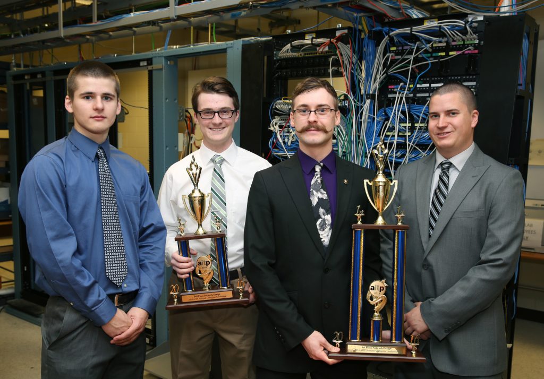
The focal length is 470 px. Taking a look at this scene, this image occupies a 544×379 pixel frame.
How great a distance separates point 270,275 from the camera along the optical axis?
1648mm

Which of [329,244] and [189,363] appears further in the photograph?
[189,363]

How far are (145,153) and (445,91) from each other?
5.09 meters

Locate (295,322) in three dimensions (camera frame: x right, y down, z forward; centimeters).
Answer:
(8, 45, 159)

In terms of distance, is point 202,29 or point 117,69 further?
point 202,29

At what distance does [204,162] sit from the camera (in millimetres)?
2072

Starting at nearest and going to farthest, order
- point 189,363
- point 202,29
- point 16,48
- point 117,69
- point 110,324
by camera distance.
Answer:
1. point 110,324
2. point 189,363
3. point 117,69
4. point 16,48
5. point 202,29

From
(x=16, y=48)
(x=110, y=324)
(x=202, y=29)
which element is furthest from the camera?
(x=202, y=29)

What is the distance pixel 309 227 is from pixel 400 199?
0.49 m

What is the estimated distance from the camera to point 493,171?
5.79ft

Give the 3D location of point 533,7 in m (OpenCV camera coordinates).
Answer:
(1.22, -0.85, 2.20)

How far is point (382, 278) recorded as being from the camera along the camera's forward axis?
1708 mm

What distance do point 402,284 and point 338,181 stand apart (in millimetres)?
423

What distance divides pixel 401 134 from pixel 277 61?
2.80 feet

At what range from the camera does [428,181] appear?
1.89 metres

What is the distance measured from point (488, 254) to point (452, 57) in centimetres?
101

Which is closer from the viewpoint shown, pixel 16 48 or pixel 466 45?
pixel 466 45

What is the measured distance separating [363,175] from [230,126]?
0.64 metres

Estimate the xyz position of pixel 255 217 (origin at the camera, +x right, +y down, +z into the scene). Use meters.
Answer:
(-0.06, 0.10, 1.70)

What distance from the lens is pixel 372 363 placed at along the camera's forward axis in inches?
101

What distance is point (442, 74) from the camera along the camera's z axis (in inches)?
88.9

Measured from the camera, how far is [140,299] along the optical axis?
5.81 feet

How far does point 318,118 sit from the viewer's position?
169cm
